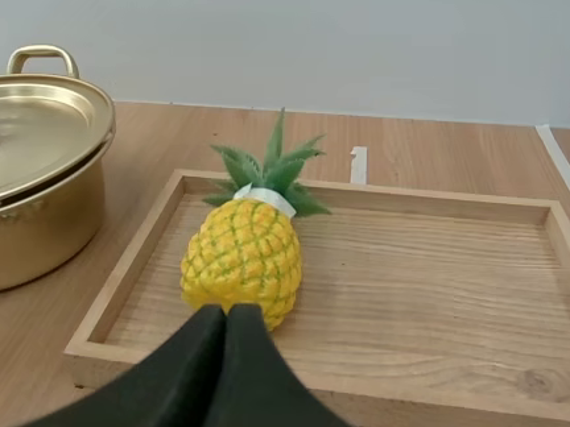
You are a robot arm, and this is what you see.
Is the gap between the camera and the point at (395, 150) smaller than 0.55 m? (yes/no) Yes.
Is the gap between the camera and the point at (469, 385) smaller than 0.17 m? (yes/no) No.
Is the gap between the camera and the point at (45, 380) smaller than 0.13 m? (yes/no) No.
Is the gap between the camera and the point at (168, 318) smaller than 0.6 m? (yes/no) Yes.
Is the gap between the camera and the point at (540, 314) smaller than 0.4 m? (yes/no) Yes.
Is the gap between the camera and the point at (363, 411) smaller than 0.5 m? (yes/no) Yes.
